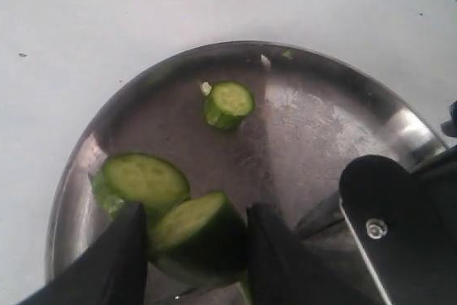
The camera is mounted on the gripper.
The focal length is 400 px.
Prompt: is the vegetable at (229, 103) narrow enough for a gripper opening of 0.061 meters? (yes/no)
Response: Yes.

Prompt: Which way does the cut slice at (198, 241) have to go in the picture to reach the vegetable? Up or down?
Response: up

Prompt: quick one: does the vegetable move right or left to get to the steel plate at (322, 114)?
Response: right

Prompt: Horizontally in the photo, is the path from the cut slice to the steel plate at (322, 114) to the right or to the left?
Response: right

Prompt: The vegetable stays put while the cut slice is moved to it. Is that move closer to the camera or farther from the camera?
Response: farther

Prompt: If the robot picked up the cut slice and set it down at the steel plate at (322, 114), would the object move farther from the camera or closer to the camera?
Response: farther

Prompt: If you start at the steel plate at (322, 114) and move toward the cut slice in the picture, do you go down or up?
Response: down

